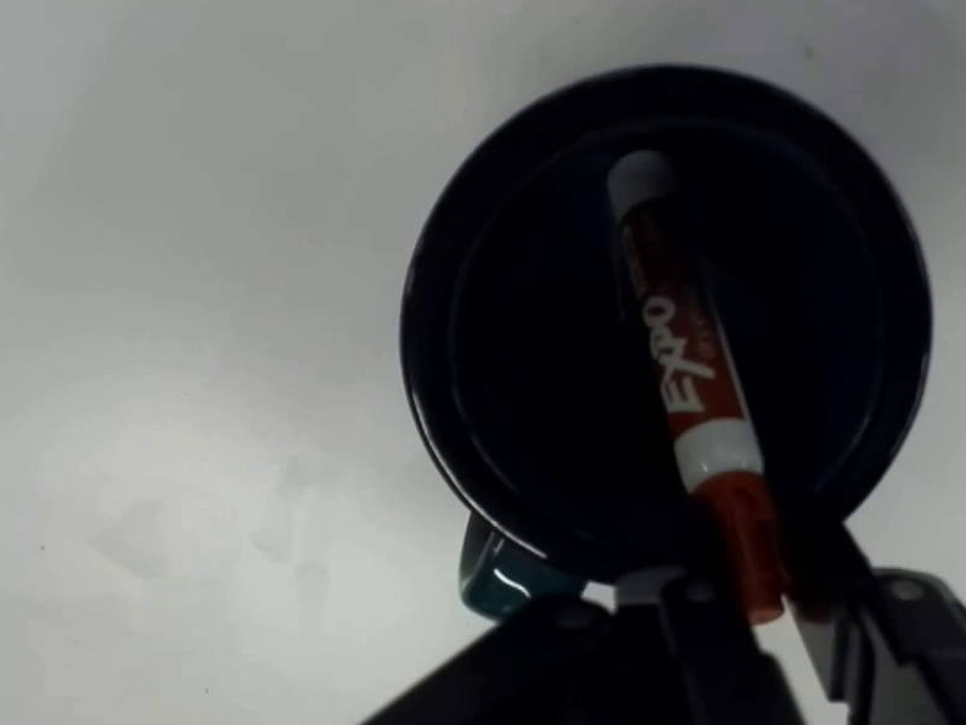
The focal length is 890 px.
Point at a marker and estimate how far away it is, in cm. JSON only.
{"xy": [717, 449], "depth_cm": 16.4}
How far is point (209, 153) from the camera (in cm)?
23.8
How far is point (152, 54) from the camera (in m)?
0.23
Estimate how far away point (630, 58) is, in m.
0.24
